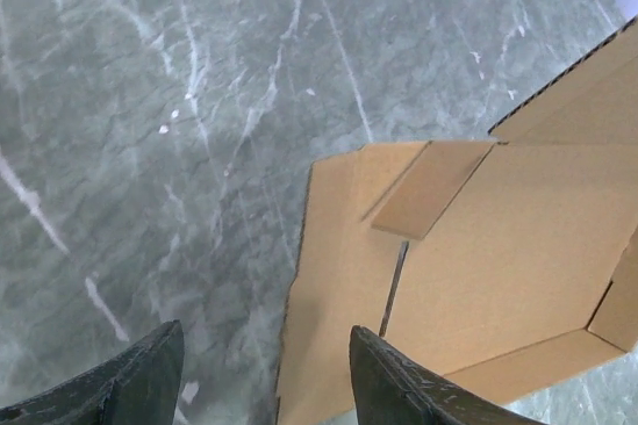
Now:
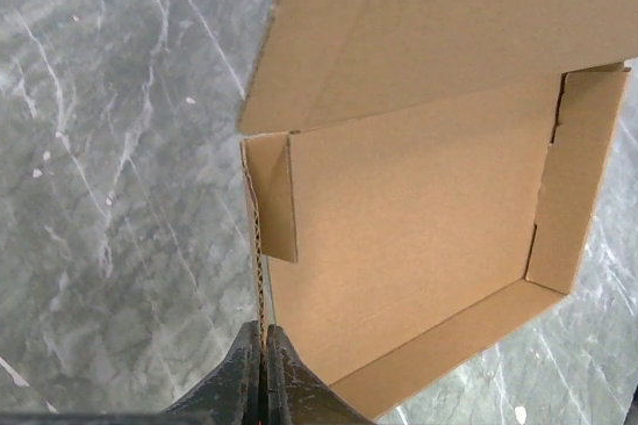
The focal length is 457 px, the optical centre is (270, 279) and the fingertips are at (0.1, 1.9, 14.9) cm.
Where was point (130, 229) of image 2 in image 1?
[242, 204]
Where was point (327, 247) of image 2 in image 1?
[452, 257]
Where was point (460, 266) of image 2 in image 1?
[542, 303]
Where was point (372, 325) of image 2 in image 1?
[459, 339]
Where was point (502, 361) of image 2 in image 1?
[550, 405]
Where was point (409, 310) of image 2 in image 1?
[490, 333]
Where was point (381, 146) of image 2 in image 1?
[524, 174]
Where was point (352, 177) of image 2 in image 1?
[496, 196]
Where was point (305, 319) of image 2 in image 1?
[412, 318]
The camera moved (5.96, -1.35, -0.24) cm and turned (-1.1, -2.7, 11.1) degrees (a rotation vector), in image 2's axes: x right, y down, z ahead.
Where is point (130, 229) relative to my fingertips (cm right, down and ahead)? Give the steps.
Match in image 1: (242, 204)
Lens distortion: small
Corrected for the turn = (242, 204) rotated by (1.1, 2.7, -11.1) degrees = (249, 200)
Shift in x = 249 − 130 = 119 px
Pixels from centre = 249 − 270 = -21 px
Depth = (focal length × move right − pixels from centre × move ahead) / shift = (457 × 5.96 − (-21) × (-0.24)) / 119 = (2723.72 − 5.04) / 119 = 2718.68 / 119 = 22.8 cm
Right of the camera = (x − centre x) × depth / focal length = (130 − 270) × 22.8 / 457 = -7.0 cm
Down from the camera = (y − centre y) × depth / focal length = (229 − 279) × 22.8 / 457 = -2.5 cm
Offset = (right, down, depth) − fingertips = (-7.0, -2.5, 22.8) − (0.1, 1.9, 14.9) = (-7.1, -4.4, 7.9) cm
Between the fingers? no
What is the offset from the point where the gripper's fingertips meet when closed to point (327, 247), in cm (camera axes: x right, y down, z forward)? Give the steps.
Match in image 1: (452, 257)
Lens distortion: small
Corrected for the turn = (452, 257) rotated by (1.1, 2.7, -11.1) degrees = (469, 210)
Shift in x = 469 − 327 = 142 px
Pixels from centre = 469 − 270 = 199 px
Depth = (focal length × move right − pixels from centre × move ahead) / shift = (457 × 5.96 − 199 × (-0.24)) / 142 = (2723.72 − (-47.76)) / 142 = 2771.48 / 142 = 19.5 cm
Right of the camera = (x − centre x) × depth / focal length = (327 − 270) × 19.5 / 457 = 2.4 cm
Down from the camera = (y − centre y) × depth / focal length = (247 − 279) × 19.5 / 457 = -1.4 cm
Offset = (right, down, depth) − fingertips = (2.4, -1.4, 19.5) − (0.1, 1.9, 14.9) = (2.3, -3.3, 4.6) cm
Between the fingers? no
